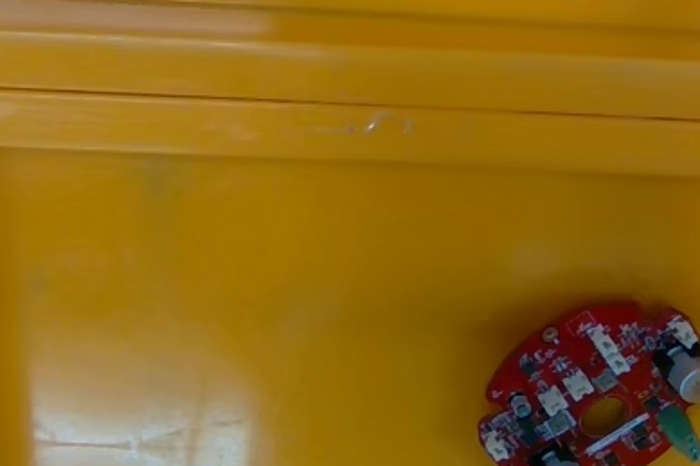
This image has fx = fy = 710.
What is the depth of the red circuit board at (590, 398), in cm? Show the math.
True size ≈ 8.8 cm
Edges: (494, 457), (698, 334)
Apparent size = √((698 - 494)² + (457 - 334)²) = 238 px
Depth = focal length · true size / apparent size = 710 · 8.8 / 238 = 26.3 cm
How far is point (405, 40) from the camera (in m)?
0.19
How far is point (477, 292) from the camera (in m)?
0.27
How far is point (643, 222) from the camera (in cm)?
26.1
